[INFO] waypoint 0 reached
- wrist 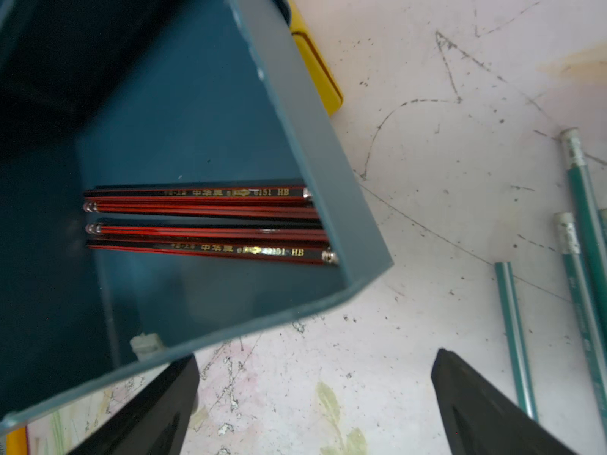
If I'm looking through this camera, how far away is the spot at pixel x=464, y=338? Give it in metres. 0.144 metres
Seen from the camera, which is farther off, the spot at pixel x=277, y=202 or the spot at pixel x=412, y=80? the spot at pixel x=412, y=80
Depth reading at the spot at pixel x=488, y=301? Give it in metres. 0.140 metres
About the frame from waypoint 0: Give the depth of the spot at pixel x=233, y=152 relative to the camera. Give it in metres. 0.131 metres
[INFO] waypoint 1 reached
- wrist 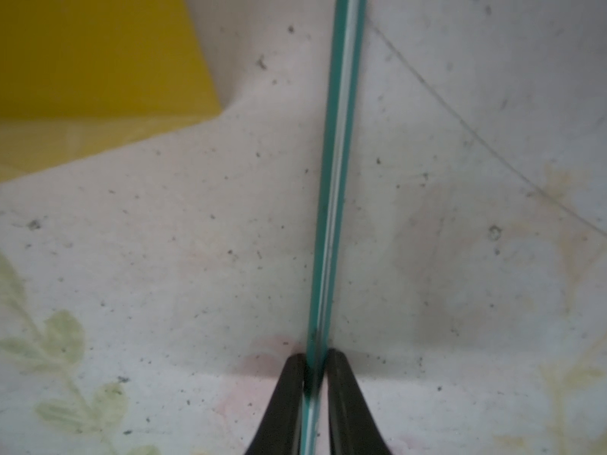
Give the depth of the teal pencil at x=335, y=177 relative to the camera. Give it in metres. 0.073 metres
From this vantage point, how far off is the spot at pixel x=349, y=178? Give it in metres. 0.074 metres
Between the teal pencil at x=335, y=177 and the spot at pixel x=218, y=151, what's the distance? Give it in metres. 0.034 metres
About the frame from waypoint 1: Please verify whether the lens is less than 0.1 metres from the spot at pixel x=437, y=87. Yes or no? yes
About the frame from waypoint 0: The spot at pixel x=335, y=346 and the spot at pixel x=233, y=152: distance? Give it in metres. 0.137 metres
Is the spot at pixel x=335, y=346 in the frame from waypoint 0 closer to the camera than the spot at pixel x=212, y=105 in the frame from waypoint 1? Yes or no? no
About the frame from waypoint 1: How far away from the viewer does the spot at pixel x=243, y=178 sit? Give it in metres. 0.075 metres
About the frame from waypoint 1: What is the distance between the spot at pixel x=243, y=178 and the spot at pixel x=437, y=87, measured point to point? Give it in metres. 0.057 metres
